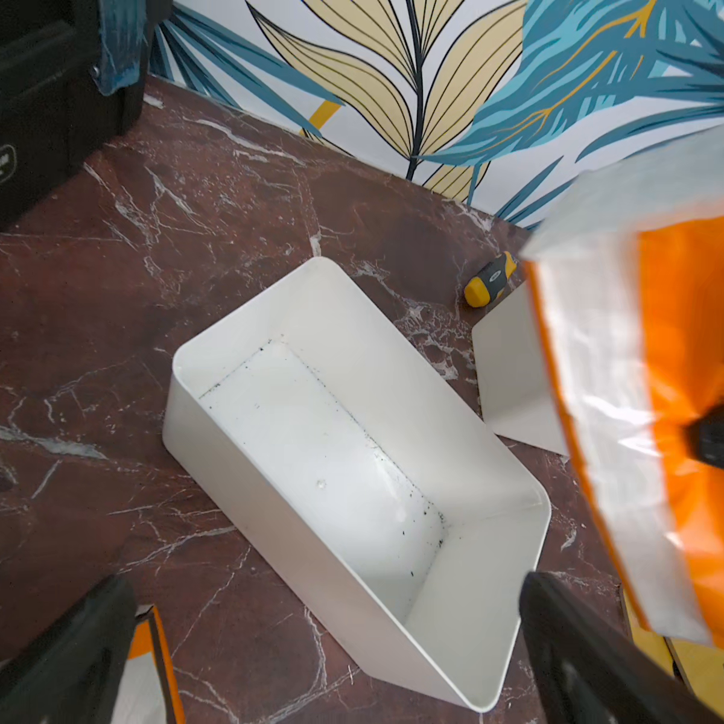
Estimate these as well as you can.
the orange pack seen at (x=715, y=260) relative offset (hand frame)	right by 0.097 m / up by 0.063 m / forward by 0.038 m
